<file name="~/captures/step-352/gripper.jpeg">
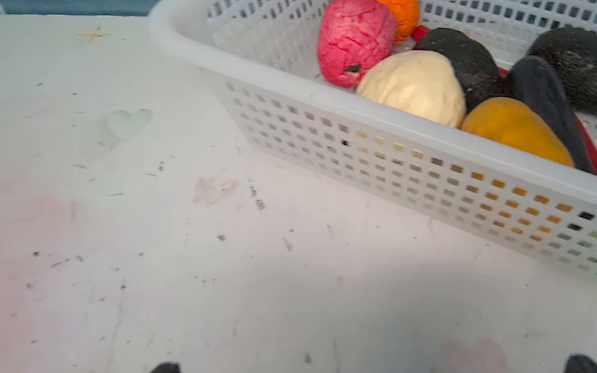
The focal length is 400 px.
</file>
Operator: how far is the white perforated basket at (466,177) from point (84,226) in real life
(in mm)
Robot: Approx. 239 mm
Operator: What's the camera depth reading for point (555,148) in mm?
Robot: Approx. 210 mm
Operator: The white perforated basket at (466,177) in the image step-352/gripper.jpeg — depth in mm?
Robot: Approx. 199 mm
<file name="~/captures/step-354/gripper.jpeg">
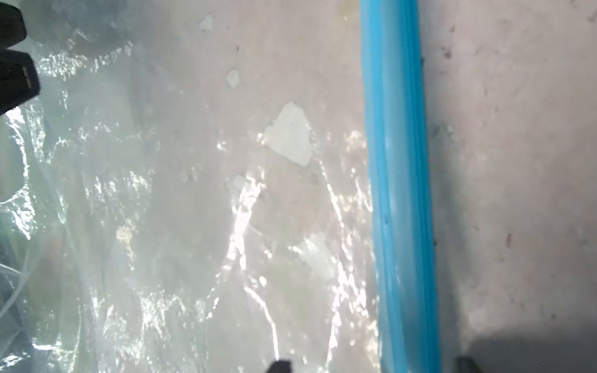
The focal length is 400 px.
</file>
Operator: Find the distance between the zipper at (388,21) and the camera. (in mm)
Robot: Approx. 91 mm
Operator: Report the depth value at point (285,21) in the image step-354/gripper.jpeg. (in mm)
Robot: Approx. 122 mm
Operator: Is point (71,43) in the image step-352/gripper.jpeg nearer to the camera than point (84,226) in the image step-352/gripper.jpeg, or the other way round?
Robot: Point (84,226) in the image step-352/gripper.jpeg
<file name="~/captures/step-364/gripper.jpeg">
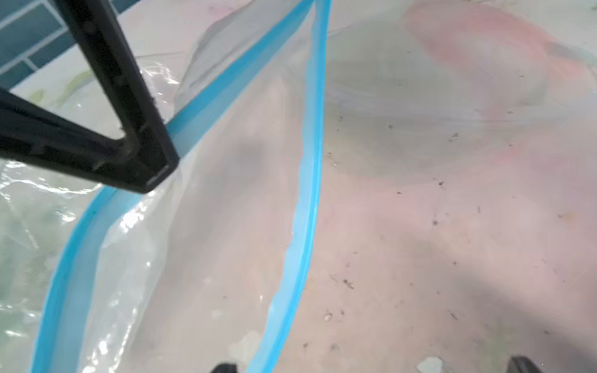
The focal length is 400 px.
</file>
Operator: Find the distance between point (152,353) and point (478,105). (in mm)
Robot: Approx. 252 mm
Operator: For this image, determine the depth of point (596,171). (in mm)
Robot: Approx. 210 mm
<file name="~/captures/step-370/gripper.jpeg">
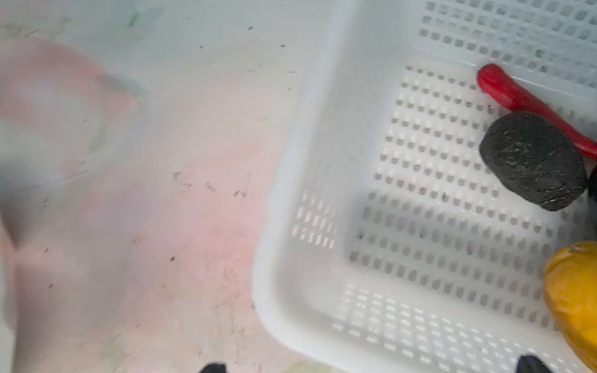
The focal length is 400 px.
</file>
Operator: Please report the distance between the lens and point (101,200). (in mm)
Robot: Approx. 370 mm
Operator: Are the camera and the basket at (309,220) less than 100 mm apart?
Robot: No
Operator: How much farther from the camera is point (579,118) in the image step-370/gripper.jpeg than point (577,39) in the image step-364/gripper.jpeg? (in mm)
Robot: 43 mm
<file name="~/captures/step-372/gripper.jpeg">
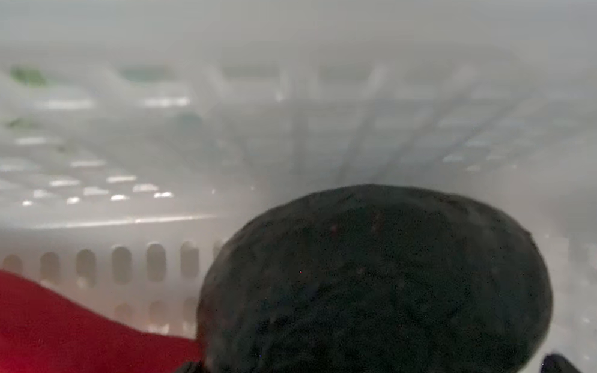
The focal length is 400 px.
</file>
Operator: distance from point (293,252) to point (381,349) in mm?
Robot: Approx. 24 mm
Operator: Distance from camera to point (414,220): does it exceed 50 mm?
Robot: Yes
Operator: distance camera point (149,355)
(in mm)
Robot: Approx. 122 mm
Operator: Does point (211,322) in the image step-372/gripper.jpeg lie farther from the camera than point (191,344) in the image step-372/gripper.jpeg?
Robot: No
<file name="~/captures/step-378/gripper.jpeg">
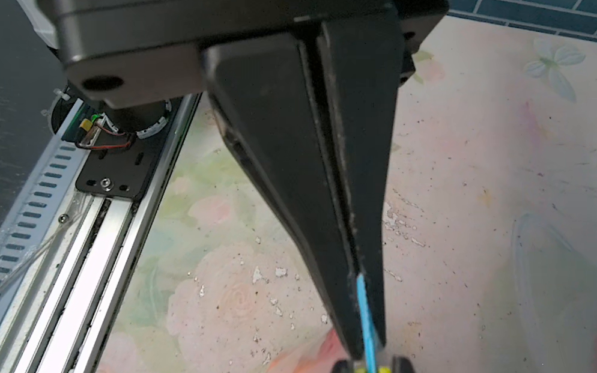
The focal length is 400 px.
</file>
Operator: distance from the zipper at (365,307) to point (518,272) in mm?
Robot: Approx. 422 mm
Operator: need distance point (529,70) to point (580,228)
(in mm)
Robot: Approx. 230 mm
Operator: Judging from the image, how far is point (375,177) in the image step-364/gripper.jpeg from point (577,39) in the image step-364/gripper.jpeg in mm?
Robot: Approx. 182 mm
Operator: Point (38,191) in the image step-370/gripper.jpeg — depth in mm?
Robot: Approx. 379 mm
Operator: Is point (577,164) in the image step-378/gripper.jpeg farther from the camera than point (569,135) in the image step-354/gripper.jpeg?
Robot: Yes
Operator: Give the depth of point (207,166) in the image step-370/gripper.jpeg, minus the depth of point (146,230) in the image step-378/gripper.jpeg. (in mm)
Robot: -121 mm
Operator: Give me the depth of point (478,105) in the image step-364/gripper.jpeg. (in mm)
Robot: Approx. 267 mm
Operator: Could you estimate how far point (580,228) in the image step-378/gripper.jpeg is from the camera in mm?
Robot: Approx. 449 mm
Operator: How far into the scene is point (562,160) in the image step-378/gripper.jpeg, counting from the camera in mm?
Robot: Approx. 485 mm
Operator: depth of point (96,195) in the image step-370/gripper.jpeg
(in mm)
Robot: Approx. 371 mm
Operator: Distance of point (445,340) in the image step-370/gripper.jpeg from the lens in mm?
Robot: Approx. 260 mm
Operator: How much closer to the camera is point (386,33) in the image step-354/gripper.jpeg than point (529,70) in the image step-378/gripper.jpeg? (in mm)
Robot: 453 mm
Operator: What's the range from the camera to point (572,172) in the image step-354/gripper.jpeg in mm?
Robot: Approx. 73 mm
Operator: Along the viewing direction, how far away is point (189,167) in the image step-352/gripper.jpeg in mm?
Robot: Approx. 314 mm
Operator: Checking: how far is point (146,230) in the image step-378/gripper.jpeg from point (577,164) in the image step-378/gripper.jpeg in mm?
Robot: Approx. 530 mm
